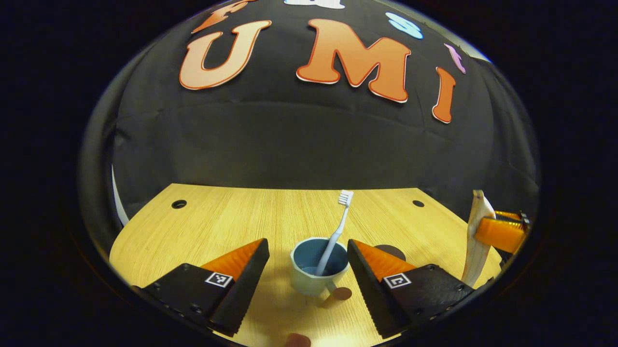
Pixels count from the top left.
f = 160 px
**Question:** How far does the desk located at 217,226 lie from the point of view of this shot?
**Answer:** 29.9 centimetres.

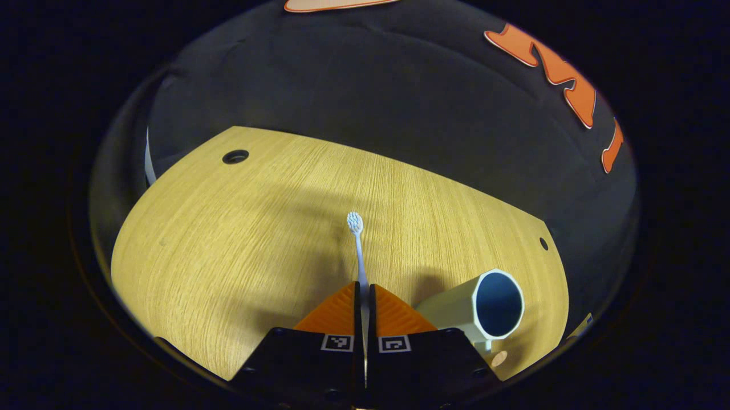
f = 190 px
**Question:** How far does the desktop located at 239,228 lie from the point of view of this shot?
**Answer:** 18.8 centimetres.

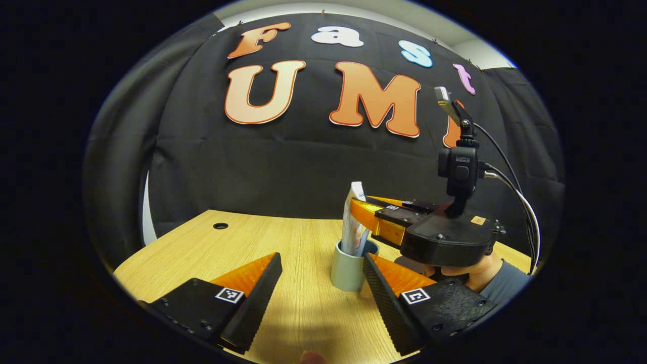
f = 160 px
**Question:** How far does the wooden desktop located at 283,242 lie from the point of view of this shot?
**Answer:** 42.9 centimetres.

